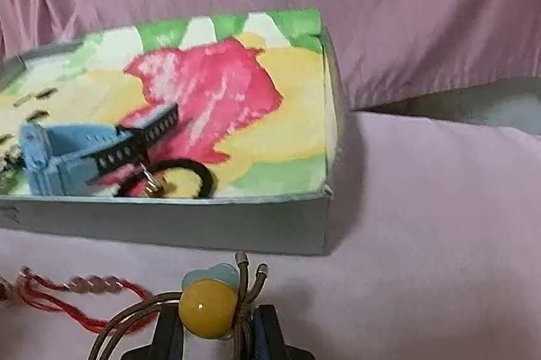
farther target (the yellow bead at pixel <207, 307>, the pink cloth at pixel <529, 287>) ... The pink cloth.
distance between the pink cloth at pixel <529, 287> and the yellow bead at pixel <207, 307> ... 15 cm.
